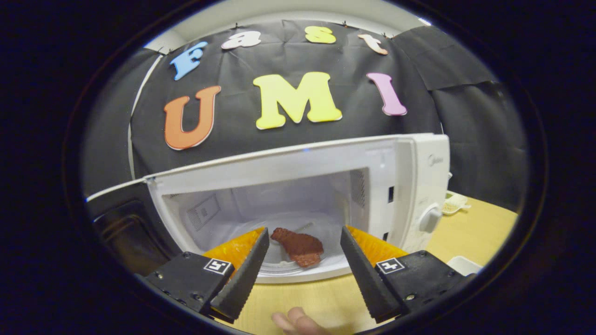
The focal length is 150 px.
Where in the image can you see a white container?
(461, 265)

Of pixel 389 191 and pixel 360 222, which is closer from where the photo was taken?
pixel 389 191

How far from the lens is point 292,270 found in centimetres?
19.5

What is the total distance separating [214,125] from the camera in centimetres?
49.2

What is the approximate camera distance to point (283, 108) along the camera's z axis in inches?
21.43

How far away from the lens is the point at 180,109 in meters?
0.444

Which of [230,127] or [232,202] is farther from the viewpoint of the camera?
[230,127]

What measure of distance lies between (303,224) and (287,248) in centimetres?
11.0

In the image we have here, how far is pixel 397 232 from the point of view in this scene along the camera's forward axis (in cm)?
15.5

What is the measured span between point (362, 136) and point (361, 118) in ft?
0.310

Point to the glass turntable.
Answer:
[284, 265]

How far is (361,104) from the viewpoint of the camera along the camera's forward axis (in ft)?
1.878

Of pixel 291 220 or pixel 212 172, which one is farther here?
pixel 291 220

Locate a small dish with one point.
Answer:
[454, 202]

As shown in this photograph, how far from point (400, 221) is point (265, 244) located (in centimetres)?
16.7

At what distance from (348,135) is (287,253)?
1.745 feet

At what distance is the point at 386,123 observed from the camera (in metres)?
0.587

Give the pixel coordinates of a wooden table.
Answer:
[470,237]

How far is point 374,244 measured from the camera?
0.098m

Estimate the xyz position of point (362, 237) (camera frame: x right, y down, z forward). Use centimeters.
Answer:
(5.7, 6.9, 11.2)

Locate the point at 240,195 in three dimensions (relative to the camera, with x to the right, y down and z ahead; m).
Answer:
(-0.177, 0.086, 0.419)
